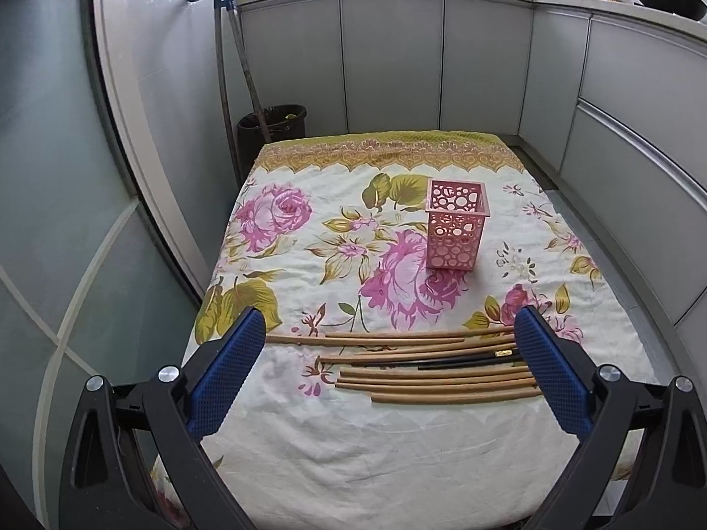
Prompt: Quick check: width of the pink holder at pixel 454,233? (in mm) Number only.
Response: 69

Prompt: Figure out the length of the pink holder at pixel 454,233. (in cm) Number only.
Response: 12.2

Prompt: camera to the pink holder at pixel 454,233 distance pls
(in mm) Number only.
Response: 379

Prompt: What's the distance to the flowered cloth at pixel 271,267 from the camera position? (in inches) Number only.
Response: 16.5

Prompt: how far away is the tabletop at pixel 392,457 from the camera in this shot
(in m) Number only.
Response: 0.226

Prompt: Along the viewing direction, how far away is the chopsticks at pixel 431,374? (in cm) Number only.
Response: 29.5

